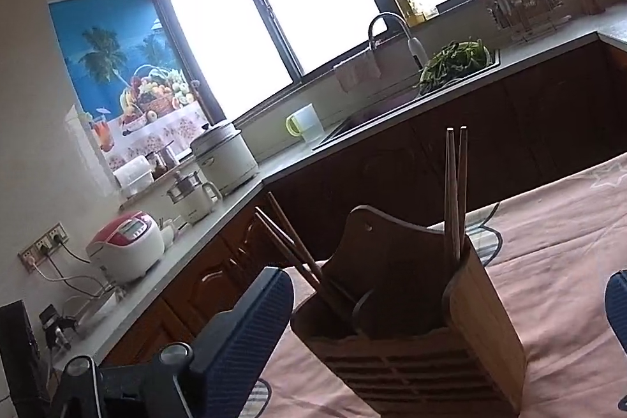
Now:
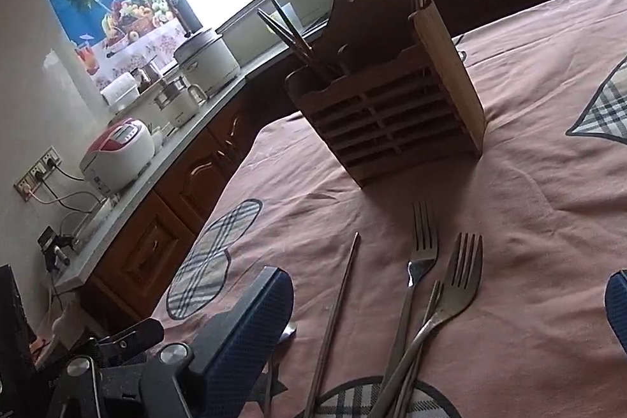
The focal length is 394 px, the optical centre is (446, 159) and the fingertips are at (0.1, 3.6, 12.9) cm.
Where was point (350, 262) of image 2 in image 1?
out of view
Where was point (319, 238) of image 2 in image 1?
out of view
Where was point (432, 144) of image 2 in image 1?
[462, 402]
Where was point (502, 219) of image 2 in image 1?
out of view
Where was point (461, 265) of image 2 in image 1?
out of view
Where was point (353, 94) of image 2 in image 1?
[372, 354]
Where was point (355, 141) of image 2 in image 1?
[375, 386]
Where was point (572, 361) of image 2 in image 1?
out of view
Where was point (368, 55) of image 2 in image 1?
[388, 300]
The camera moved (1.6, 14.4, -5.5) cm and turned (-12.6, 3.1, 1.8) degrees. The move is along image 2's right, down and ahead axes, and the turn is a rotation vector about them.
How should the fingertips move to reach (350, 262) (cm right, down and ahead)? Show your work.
In image 1: out of view, so can't triangulate
Depth ≈ 31.6 cm
Right of the camera ≈ -8.1 cm
Down from the camera ≈ 8.6 cm
Offset = (right, down, depth) − fingertips = (-8.1, 8.6, 31.6) − (0.1, 3.6, 12.9) = (-8.2, 5.0, 18.7) cm
Between the fingers? no
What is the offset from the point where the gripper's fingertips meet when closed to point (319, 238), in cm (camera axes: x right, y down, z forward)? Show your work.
In image 1: out of view, so can't triangulate
Depth ≈ 36.3 cm
Right of the camera ≈ -12.4 cm
Down from the camera ≈ 7.7 cm
Offset = (right, down, depth) − fingertips = (-12.4, 7.7, 36.3) − (0.1, 3.6, 12.9) = (-12.5, 4.1, 23.4) cm
Between the fingers? no
